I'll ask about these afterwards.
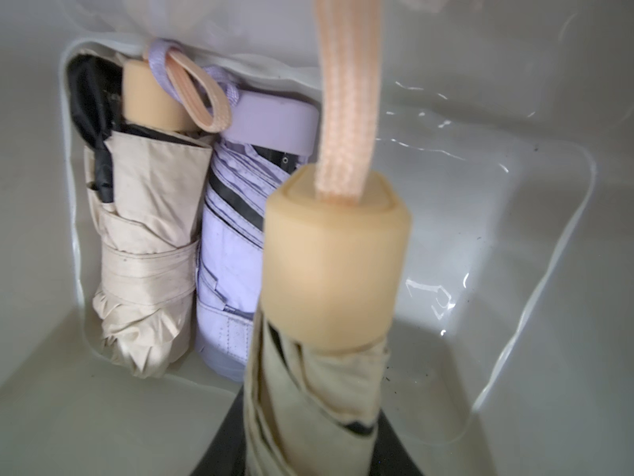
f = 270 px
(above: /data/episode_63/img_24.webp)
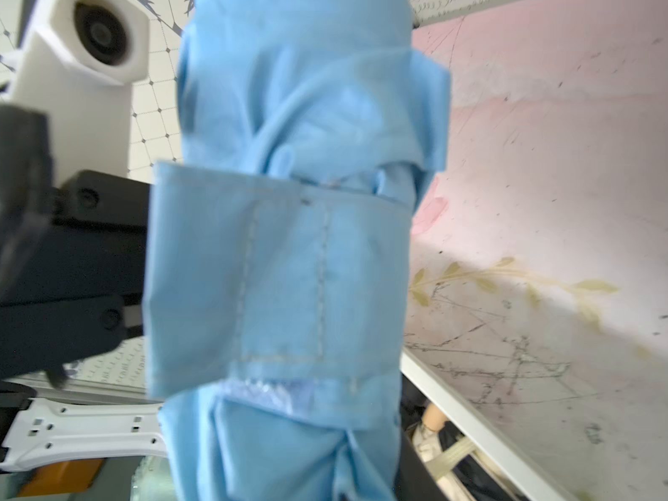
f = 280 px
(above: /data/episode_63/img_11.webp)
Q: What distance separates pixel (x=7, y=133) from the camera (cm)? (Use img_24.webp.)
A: It's about 10.8cm away.
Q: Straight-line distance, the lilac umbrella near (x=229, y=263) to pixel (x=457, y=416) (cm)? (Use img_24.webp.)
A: Best guess: 17.2cm.
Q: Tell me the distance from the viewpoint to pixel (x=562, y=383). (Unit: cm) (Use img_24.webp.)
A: It's about 12.6cm away.
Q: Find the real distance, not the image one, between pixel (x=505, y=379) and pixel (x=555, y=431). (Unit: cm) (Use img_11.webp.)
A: That's roughly 4.8cm.
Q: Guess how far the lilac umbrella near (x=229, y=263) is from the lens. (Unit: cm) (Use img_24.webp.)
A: I'd estimate 15.0cm.
